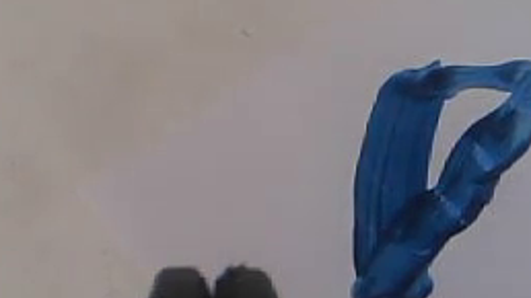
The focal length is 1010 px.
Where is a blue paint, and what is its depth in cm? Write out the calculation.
Pixel: (408, 220)
Edges: (360, 157), (489, 200)
Size in the image = √((489 - 360)² + (200 - 157)²) = 136 px
Real size ≈ 5.3 cm
Distance from the camera = focal length · real size / size in the image = 1010 · 5.3 / 136 = 39.4 cm
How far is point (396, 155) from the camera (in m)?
0.413
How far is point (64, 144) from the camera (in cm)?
45.2
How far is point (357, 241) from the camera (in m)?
0.391
